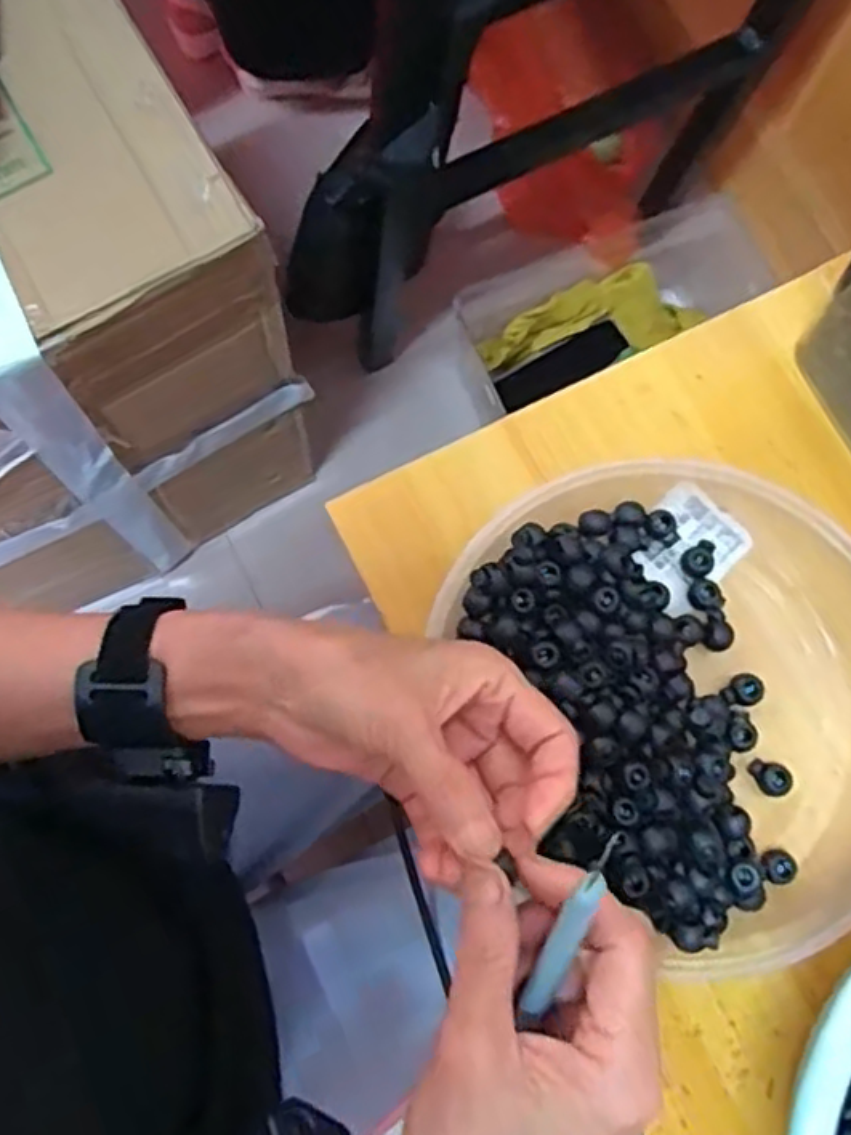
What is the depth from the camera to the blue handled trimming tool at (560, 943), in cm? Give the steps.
Edges: (615, 833), (522, 1029)
True size parallel to the image plane ~ 6.5 cm
Size in pixels = sqrt((615 - 522)**2 + (1029 - 833)**2) = 217 px
Focal length ~ 900 px
Depth = focal length * true size / size in pixels = 900 * 6.5 / 217 = 27.0 cm
